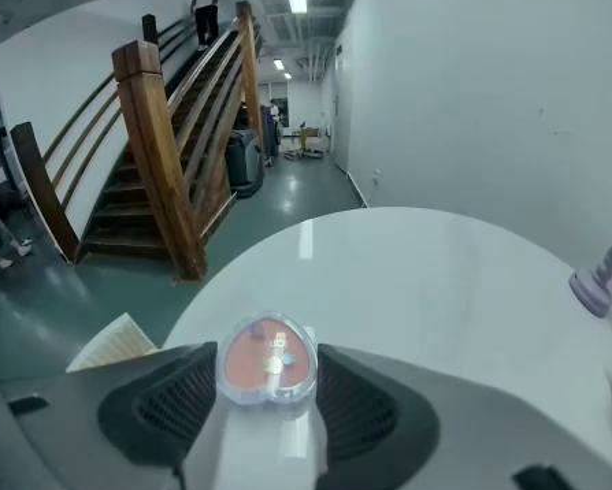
The range from the camera to the surface at x=351, y=96 is 2.2m.
The range from the camera to the pink heart-shaped makeup compact @ x=263, y=357 is 0.1m.
The range from the camera to the surface at x=352, y=65 is 1.9m.
The range from the camera to the surface at x=416, y=199 is 1.0m.
